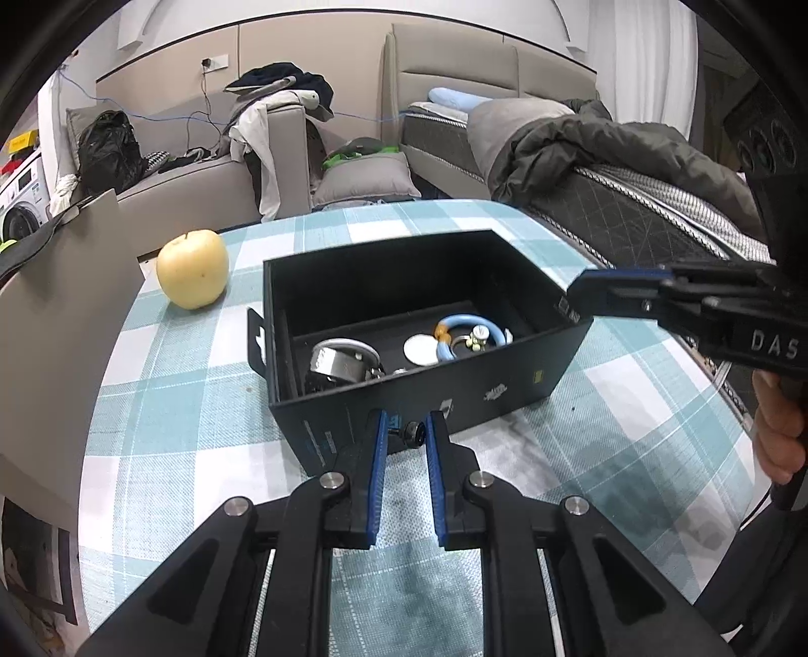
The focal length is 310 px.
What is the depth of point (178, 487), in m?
0.140
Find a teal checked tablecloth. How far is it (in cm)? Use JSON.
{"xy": [177, 430], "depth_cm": 16.8}
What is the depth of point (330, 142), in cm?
152.6
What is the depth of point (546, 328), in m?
0.195
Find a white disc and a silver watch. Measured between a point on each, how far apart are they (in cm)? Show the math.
White disc: at (422, 349), depth ≈ 22.7 cm
Silver watch: at (339, 362), depth ≈ 17.0 cm
Offset across the image ≈ 5.0 cm
Depth offset = 22.7 - 17.0 = 5.7 cm
Total distance = √(offset across the image² + depth offset²) = √(5.0² + 5.7²) = 7.6 cm
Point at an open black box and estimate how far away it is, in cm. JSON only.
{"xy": [354, 405], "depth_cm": 12.5}
